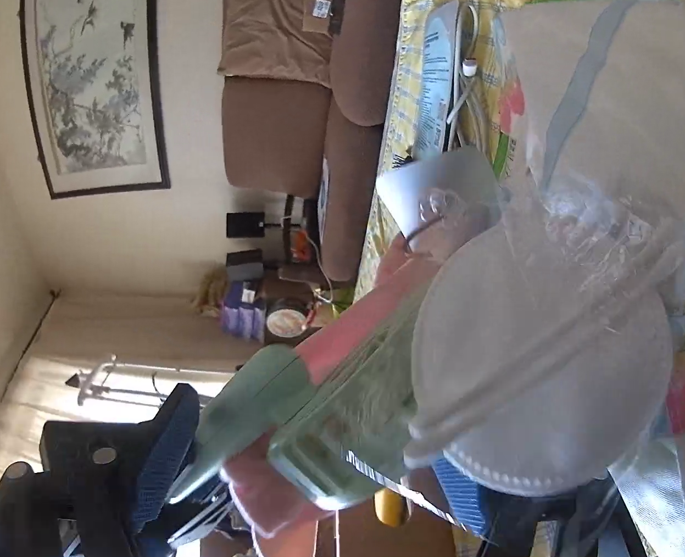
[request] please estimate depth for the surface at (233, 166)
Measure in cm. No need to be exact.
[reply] about 162cm
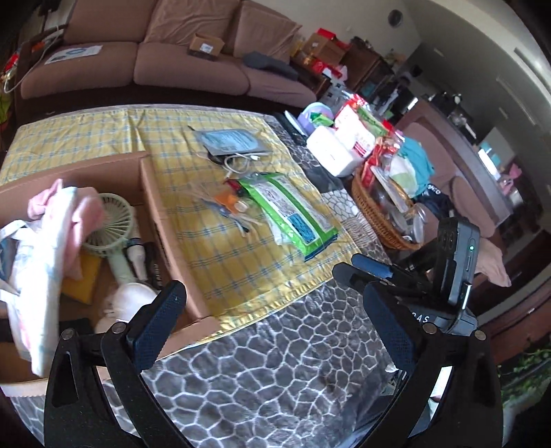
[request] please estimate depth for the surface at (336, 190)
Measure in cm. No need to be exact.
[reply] about 61cm
